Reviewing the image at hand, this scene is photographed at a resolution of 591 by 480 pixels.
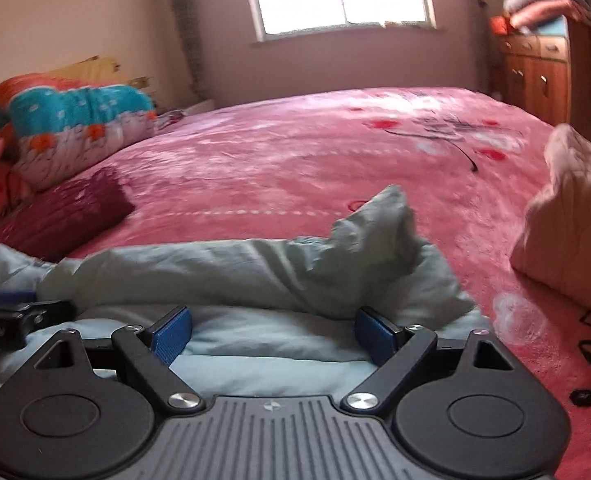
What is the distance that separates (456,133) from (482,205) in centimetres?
26.4

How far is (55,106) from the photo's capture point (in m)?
0.644

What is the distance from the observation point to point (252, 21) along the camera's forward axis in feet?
6.025

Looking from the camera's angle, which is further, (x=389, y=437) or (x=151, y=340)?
(x=151, y=340)

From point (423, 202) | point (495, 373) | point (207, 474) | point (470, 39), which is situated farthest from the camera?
point (470, 39)

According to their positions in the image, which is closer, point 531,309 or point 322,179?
point 531,309

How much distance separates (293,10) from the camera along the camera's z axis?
1819mm

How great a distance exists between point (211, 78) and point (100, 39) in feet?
3.183

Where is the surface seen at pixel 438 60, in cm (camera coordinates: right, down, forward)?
(106.8, -134.8, 179.6)

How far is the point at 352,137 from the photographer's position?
555mm

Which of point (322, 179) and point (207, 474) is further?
point (322, 179)

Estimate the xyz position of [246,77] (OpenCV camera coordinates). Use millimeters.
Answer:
(-369, -1266, 2095)

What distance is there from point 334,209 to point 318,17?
7.283ft

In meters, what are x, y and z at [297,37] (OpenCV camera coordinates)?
(0.023, -1.509, 1.896)

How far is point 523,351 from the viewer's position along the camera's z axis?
5.62 inches

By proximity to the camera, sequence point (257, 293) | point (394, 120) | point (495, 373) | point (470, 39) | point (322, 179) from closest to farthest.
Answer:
point (495, 373) → point (257, 293) → point (322, 179) → point (394, 120) → point (470, 39)

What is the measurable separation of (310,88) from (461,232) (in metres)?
2.162

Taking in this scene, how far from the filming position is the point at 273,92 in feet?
7.032

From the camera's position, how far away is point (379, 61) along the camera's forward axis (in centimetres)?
190.2

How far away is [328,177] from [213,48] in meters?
2.208

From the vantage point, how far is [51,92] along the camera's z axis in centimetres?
67.1

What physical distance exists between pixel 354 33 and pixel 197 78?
124.6cm

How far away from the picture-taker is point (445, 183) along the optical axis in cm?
34.2
